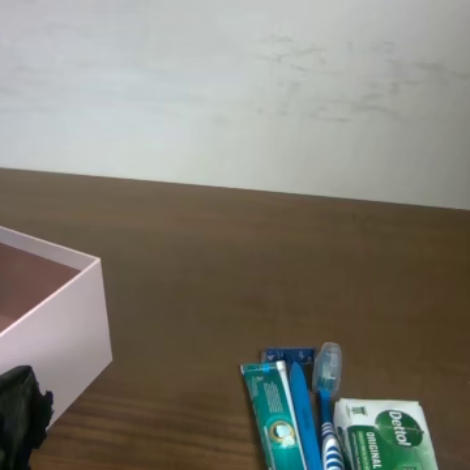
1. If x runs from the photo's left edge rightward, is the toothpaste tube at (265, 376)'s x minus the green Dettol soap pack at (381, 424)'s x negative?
yes
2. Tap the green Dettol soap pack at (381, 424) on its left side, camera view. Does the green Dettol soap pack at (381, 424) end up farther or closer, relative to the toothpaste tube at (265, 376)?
farther
